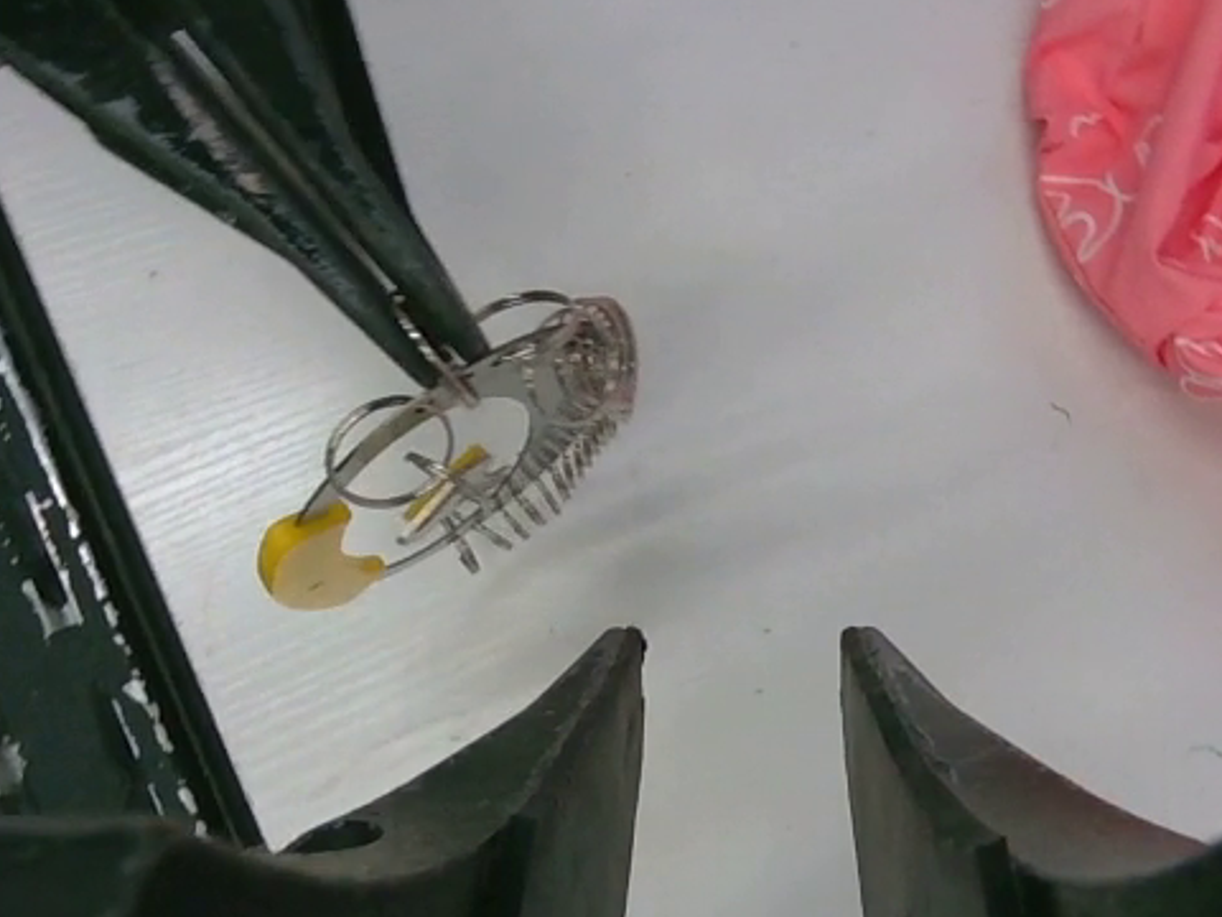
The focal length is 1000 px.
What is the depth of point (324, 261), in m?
0.147
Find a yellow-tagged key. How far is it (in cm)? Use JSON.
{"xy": [306, 569], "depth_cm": 18.9}
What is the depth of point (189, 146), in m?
0.133
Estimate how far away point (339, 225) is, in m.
0.148
